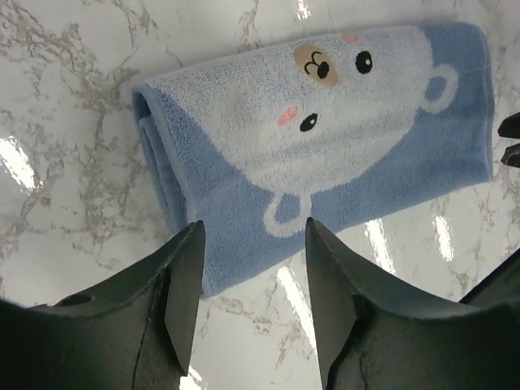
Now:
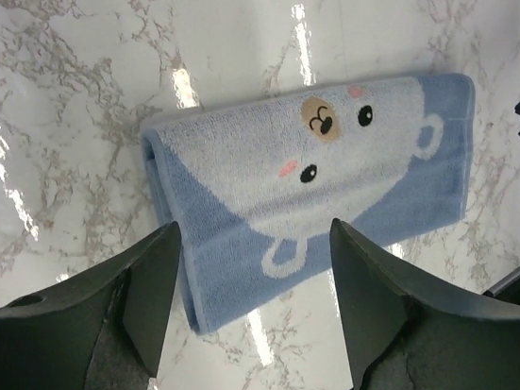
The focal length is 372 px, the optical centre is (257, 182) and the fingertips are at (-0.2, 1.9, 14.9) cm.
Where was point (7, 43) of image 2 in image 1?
out of view
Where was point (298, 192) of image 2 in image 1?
[296, 140]
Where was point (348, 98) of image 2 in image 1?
[343, 44]
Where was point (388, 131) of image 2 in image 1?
[391, 79]
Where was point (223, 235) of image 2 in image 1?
[222, 188]
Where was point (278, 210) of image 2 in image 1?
[274, 160]
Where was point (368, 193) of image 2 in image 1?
[372, 146]
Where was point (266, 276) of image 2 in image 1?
[270, 234]
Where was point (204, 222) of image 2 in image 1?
[204, 173]
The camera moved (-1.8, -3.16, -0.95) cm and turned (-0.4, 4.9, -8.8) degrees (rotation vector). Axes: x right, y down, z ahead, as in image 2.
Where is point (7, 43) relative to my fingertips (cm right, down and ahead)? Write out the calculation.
Match in image 1: out of view, so can't triangulate
Estimated depth: about 15.9 cm
Right of the camera: about -10.9 cm
Down from the camera: about -6.0 cm
Offset = (right, down, depth) - fingertips = (-10.9, -6.0, 15.9) - (-0.2, 1.9, 14.9) = (-10.7, -7.9, 1.0) cm
Between the fingers? no
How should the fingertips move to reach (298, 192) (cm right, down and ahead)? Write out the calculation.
Match in image 1: (296, 140)
Lens distortion: small
Without the rotation = (296, 140) rotated by (0.4, -4.9, 8.8) degrees = (270, 142)
Disparity in y = 142 - 192 = -50 px
Pixels from centre = 142 - 182 = -40 px
Depth = (focal length * move down - pixels from centre * move ahead) / disparity = (372 * (-3.16) - (-40) * (-0.95)) / (-50) = (-1175.52 - 38) / (-50) = -1213.52 / (-50) = 24.3 cm
Right of the camera = (x - centre x) * depth / focal length = (298 - 257) * 24.3 / 372 = 2.7 cm
Down from the camera = (y - centre y) * depth / focal length = (192 - 182) * 24.3 / 372 = 0.7 cm
Offset = (right, down, depth) - fingertips = (2.7, 0.7, 24.3) - (-0.2, 1.9, 14.9) = (2.9, -1.2, 9.4) cm
Between the fingers? no
